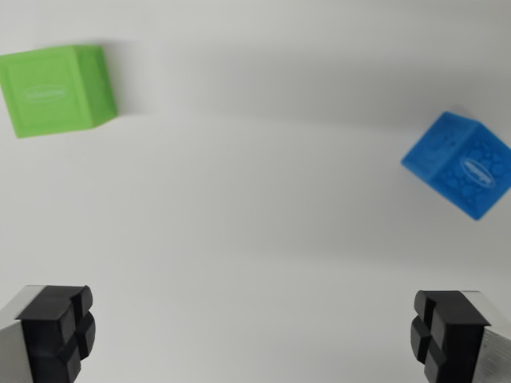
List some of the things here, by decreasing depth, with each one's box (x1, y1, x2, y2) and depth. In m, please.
1. blue cube: [402, 113, 511, 219]; 0.289 m
2. green cube: [0, 45, 117, 137]; 0.268 m

